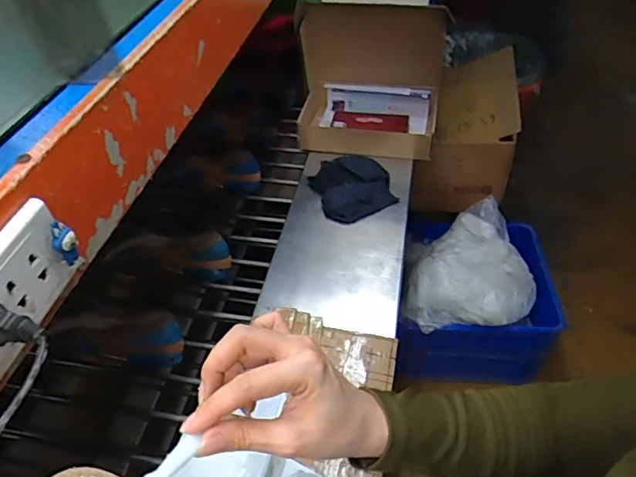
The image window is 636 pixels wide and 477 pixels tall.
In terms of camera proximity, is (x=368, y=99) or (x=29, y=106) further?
(x=368, y=99)

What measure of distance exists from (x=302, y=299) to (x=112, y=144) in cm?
50.0

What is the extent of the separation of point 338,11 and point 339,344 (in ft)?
2.338

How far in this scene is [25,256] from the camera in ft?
1.068

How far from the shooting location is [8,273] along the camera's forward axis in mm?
314

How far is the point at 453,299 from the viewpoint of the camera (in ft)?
4.330

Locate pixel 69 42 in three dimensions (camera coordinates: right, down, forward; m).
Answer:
(-0.186, -0.146, 0.364)

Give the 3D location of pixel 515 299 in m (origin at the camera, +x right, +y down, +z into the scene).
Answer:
(0.556, 0.170, 1.368)

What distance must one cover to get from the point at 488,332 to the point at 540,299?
196mm

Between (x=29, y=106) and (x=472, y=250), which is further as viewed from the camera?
(x=472, y=250)

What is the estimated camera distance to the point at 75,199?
38.3 centimetres

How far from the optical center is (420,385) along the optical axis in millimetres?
1563

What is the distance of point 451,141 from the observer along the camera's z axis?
1410 millimetres

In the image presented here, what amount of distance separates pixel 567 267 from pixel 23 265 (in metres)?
2.076

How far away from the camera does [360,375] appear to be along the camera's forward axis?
722 millimetres

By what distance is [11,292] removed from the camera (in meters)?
0.316

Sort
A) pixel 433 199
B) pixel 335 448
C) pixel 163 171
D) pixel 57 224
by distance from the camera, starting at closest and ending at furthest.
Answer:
pixel 335 448 < pixel 57 224 < pixel 163 171 < pixel 433 199

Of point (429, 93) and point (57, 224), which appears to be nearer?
point (57, 224)

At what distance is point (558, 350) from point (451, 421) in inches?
59.96

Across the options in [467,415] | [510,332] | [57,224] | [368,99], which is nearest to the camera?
[57,224]

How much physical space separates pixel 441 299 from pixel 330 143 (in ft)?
1.718

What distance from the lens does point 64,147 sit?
0.368 metres

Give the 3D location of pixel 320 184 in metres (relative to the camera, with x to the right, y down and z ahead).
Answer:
(0.006, -0.117, 1.045)
